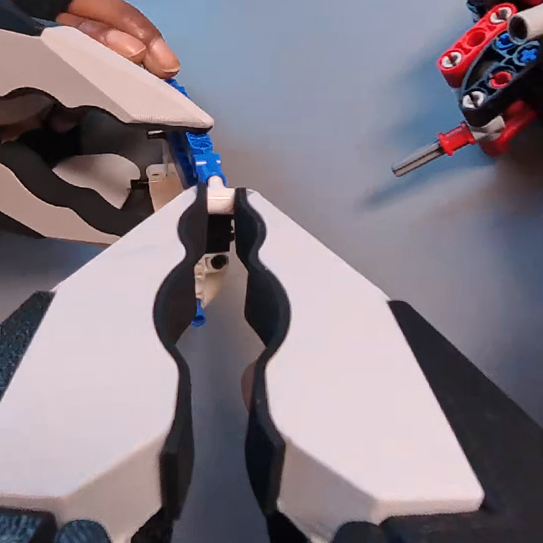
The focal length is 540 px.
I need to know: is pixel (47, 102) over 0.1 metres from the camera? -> Yes.
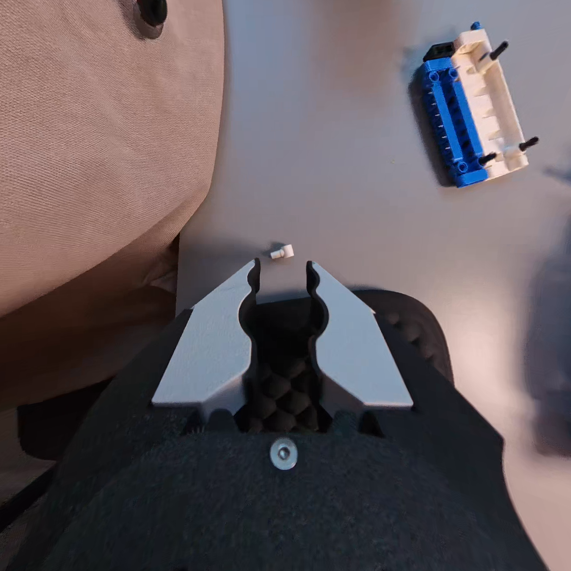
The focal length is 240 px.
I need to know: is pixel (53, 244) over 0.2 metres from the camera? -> No.
